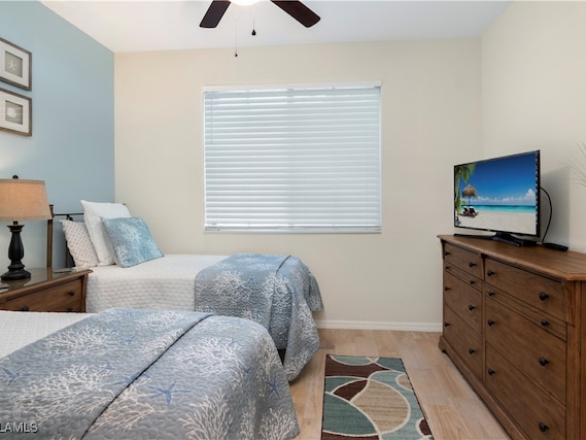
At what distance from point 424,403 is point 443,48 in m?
3.02

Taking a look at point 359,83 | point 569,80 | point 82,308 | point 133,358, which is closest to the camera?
point 133,358

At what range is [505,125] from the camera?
2.74 metres

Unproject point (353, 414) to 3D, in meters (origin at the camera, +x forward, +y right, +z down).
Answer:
(1.93, 0.35, 1.12)

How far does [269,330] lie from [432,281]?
71.1 inches

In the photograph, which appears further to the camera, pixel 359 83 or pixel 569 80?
pixel 359 83

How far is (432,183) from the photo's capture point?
10.4ft

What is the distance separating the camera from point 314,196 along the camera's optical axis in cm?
333

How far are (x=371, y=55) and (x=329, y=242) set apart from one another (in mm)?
1860

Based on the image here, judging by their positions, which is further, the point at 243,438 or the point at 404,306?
the point at 404,306

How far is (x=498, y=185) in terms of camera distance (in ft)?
7.29

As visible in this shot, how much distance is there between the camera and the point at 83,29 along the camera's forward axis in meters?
3.03

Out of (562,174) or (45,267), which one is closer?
(562,174)

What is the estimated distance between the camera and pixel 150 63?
347 centimetres

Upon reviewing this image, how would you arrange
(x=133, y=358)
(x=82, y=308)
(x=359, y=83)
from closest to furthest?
(x=133, y=358) → (x=82, y=308) → (x=359, y=83)

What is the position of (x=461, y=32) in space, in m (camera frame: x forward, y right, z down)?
(3.03, 1.54, -1.71)

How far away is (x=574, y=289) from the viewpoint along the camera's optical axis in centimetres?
127

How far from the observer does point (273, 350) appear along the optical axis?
1411 mm

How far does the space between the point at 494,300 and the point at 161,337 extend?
1.76 meters

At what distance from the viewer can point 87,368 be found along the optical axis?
961mm

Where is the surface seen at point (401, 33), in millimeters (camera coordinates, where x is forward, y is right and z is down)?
(3053, 992, -1709)

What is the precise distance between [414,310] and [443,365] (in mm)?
742

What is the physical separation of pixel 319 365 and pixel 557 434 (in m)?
1.49
